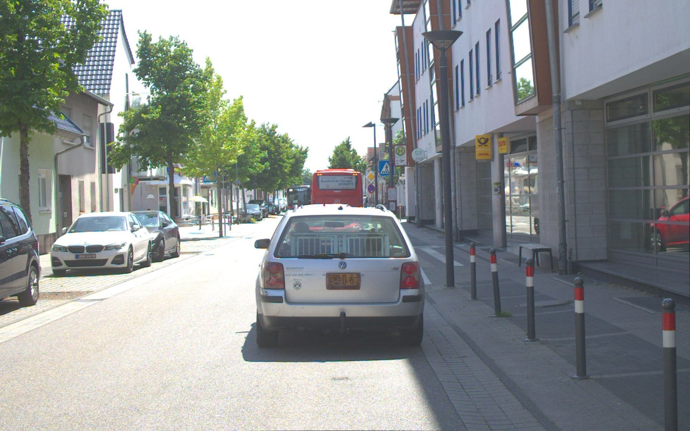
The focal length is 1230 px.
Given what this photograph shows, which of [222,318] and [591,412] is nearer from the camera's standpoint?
[591,412]

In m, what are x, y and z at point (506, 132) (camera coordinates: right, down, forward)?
(4.36, -2.08, 32.67)

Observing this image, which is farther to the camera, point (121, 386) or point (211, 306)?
point (211, 306)

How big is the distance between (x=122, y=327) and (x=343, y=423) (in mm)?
7715

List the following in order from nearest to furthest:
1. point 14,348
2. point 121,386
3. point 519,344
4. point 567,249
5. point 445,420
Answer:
point 445,420
point 121,386
point 519,344
point 14,348
point 567,249

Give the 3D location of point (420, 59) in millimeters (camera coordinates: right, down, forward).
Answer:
(3875, -7543, 61537)

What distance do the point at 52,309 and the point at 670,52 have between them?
32.0ft

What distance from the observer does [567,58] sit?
21513 mm

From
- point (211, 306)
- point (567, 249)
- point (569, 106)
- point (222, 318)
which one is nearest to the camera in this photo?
point (222, 318)

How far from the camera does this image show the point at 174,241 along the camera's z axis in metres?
34.4

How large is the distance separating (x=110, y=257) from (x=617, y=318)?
16423 mm

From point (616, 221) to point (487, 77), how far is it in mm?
14212

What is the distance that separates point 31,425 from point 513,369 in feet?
14.4

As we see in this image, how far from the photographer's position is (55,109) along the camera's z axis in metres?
21.4

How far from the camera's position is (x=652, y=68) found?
1654 centimetres

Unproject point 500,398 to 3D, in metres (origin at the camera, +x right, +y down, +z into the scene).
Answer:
(1.19, 1.41, 9.32)

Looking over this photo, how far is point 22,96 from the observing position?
2124cm

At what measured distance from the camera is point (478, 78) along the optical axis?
3722 centimetres

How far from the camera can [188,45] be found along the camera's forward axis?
40.6 metres

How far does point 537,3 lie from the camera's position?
21639 millimetres

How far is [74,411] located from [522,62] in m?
20.4

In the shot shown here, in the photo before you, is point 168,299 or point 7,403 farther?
point 168,299

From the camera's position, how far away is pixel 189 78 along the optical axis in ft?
132
